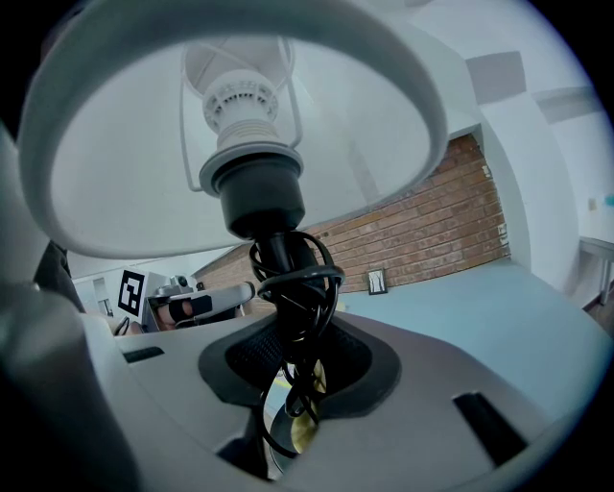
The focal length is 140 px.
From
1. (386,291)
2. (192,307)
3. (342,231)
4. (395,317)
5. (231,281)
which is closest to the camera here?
(192,307)

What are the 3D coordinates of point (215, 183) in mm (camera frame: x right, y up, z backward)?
(-62, 40, -84)

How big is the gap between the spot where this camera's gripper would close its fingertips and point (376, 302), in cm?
77.6

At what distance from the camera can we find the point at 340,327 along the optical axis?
79mm

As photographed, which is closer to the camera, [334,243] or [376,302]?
[376,302]

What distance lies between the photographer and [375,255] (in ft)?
2.771

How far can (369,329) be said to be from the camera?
0.240ft

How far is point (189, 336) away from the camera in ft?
0.175

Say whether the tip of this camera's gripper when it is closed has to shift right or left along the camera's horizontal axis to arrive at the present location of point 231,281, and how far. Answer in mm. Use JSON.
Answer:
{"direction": "left", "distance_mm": 1162}

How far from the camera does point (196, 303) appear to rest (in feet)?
0.437

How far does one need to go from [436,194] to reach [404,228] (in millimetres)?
259

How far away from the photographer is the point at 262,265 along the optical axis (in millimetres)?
93

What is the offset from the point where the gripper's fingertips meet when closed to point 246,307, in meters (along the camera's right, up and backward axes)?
(-0.894, -0.902, -1.823)

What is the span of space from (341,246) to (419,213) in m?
0.520

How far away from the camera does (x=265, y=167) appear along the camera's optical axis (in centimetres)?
8.0

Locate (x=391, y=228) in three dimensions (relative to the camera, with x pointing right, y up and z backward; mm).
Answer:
(488, 85, -767)

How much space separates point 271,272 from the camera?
90 mm

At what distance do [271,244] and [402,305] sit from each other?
76.1cm

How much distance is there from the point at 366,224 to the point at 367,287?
1.366ft

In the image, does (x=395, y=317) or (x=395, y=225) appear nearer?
(x=395, y=317)

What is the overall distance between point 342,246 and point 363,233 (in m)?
0.171

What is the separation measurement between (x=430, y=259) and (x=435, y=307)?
0.297m

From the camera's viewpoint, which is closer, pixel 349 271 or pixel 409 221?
pixel 409 221

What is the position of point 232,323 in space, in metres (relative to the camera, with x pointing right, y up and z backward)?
(-0.047, -0.050, -0.078)

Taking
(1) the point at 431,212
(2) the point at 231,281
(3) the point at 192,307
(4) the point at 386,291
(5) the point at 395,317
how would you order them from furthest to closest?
(2) the point at 231,281
(4) the point at 386,291
(1) the point at 431,212
(5) the point at 395,317
(3) the point at 192,307

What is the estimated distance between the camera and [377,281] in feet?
2.676

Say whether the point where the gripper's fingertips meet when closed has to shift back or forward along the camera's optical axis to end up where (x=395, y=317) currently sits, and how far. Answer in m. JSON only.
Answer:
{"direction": "forward", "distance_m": 0.431}
